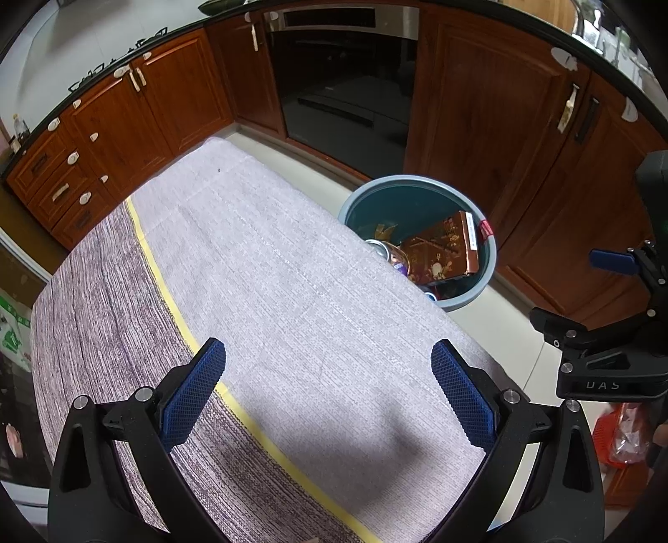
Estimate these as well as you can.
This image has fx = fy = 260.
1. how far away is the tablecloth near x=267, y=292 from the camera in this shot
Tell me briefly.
Around 0.243 m.
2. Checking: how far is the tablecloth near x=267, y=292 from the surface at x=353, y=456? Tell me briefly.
Estimated: 0.168 m.
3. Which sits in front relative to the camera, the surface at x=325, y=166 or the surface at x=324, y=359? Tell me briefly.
The surface at x=324, y=359 is closer to the camera.
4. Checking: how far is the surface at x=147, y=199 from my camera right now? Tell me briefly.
I'd estimate 0.345 m.
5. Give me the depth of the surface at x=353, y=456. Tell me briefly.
Around 0.164 m.
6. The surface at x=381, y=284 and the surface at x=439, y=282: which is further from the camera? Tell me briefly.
the surface at x=439, y=282
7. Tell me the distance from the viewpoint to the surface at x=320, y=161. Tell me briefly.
That's 0.987 m.
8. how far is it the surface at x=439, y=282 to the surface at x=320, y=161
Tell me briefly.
The distance is about 0.793 m.
